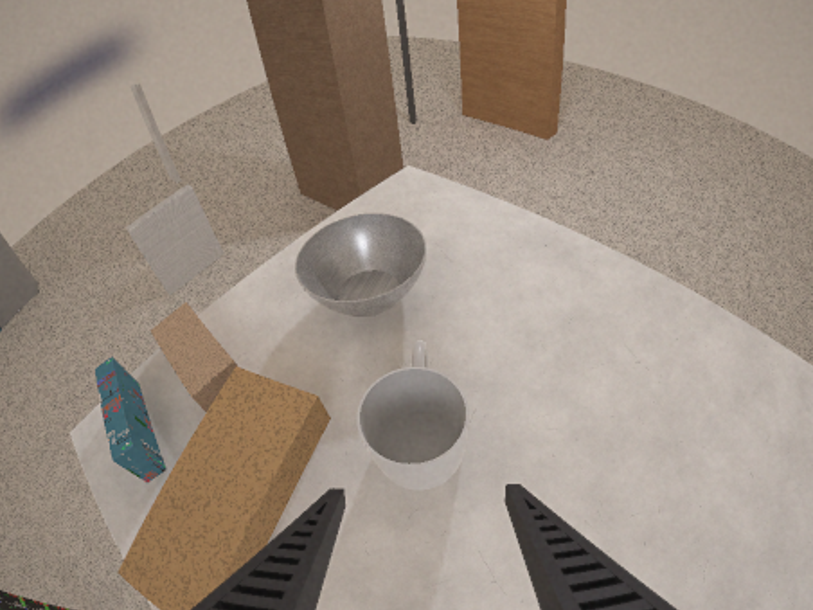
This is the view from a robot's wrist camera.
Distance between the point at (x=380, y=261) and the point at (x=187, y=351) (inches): 8.9 inches
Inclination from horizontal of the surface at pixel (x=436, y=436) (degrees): 0 degrees
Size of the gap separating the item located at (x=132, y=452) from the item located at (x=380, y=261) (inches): 8.1 inches
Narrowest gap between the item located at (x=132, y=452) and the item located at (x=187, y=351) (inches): 1.9 inches
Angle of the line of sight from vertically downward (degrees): 42 degrees
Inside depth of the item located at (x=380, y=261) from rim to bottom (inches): 2.2 inches
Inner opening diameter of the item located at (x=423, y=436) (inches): 2.8 inches
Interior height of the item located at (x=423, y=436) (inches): 2.4 inches
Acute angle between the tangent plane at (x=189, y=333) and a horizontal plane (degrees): 0 degrees
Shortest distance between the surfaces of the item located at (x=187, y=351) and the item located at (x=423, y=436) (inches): 5.9 inches
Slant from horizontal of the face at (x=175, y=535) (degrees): 0 degrees
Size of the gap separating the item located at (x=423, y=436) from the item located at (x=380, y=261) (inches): 2.0 inches
